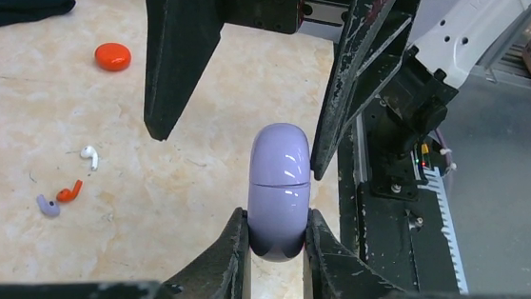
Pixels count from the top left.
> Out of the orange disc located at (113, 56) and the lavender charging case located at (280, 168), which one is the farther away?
the orange disc
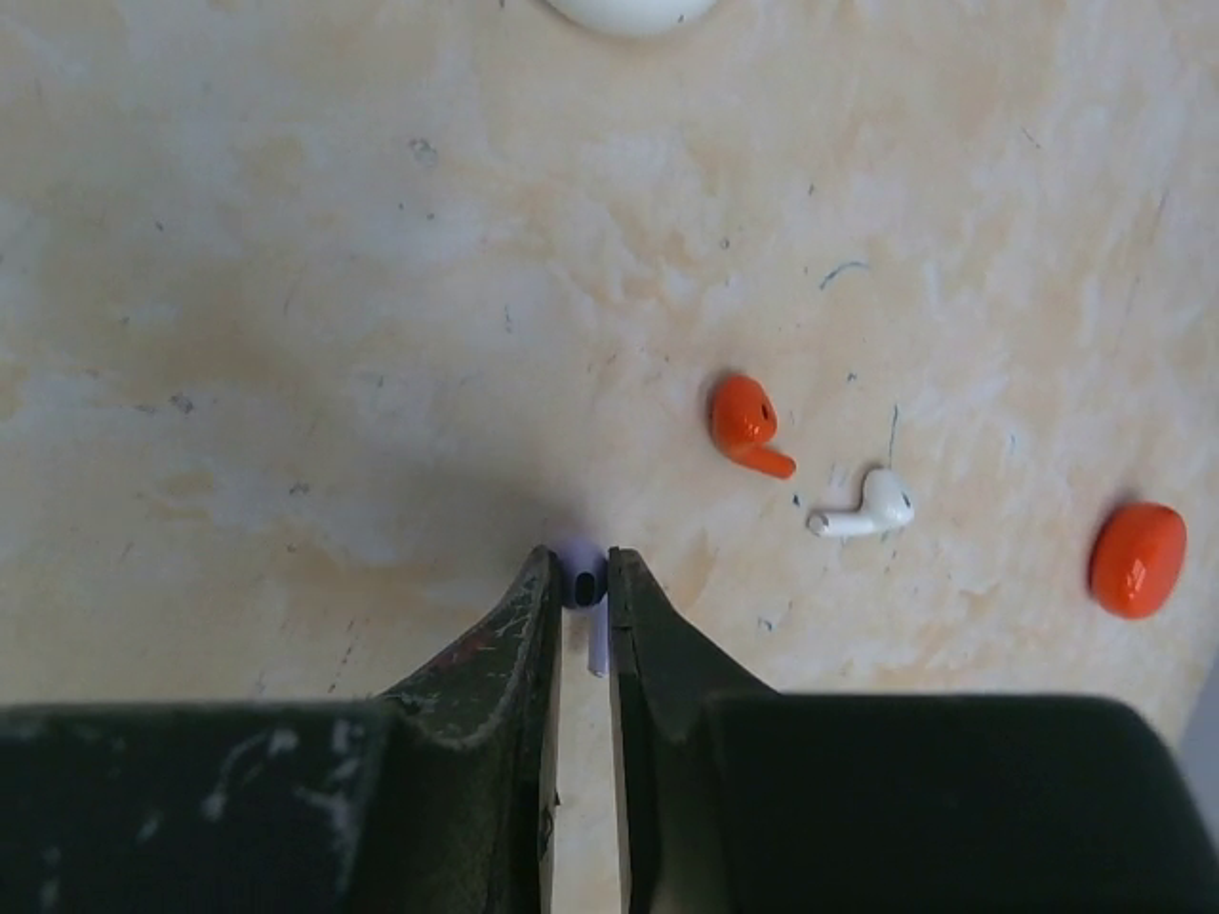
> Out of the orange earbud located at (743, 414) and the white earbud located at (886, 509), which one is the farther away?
the white earbud
